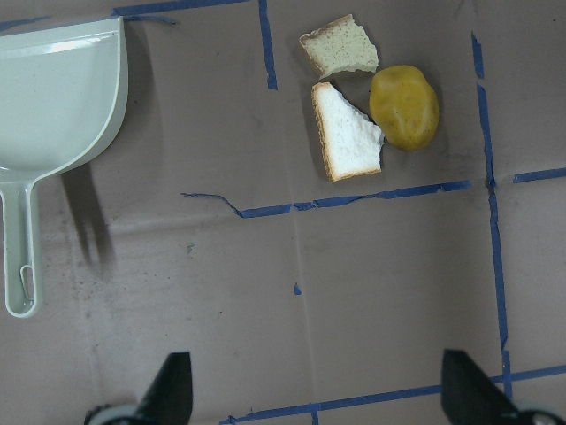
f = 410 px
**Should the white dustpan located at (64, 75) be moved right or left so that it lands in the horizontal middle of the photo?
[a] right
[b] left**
a

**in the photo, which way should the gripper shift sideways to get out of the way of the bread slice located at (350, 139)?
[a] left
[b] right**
a

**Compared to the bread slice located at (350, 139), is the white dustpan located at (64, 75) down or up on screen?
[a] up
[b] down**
a

